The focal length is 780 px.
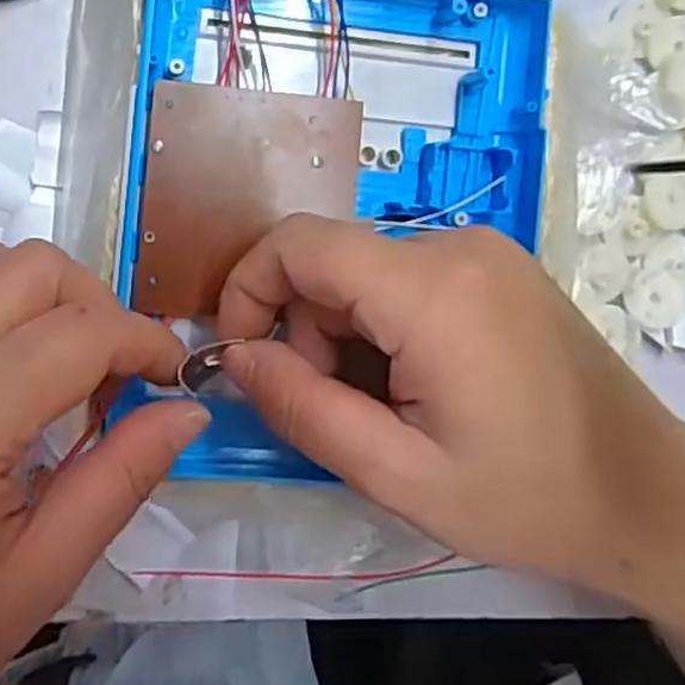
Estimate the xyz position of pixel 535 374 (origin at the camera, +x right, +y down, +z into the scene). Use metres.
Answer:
(0.042, 0.005, 0.186)

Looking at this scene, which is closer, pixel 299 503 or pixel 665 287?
pixel 299 503

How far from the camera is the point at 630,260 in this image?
0.317m

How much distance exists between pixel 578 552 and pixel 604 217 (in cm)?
15.3

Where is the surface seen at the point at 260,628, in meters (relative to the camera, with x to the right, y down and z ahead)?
(-0.039, 0.122, 0.370)

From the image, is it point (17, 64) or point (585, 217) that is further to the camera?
point (585, 217)

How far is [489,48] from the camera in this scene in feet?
0.851

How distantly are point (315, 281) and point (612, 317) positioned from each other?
16.2 cm

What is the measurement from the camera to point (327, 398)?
0.204 metres

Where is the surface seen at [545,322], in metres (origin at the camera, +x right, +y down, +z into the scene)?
(0.048, -0.007, 0.197)

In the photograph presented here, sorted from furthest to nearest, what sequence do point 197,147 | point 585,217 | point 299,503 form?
point 585,217 > point 299,503 > point 197,147

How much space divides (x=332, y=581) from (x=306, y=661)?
0.122 meters

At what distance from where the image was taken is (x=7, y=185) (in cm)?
25.5

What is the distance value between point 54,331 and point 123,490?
4.4cm

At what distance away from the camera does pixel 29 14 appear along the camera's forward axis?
0.248m

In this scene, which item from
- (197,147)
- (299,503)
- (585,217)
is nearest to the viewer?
(197,147)

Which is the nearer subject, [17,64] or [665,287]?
[17,64]

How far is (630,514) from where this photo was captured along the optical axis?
7.59 inches

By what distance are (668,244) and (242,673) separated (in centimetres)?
24.8

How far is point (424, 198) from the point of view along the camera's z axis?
0.264 meters

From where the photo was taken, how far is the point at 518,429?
18.5 cm

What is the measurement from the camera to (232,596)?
0.303 m
